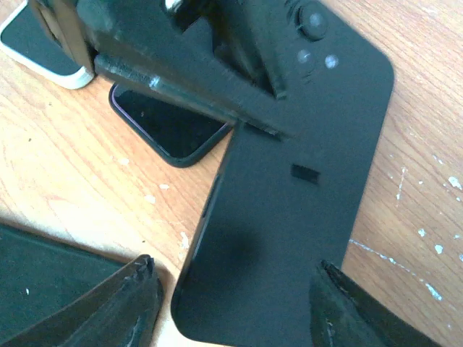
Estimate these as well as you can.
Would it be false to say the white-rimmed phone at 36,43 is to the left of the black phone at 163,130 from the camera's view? No
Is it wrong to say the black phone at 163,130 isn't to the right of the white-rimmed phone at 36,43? Yes
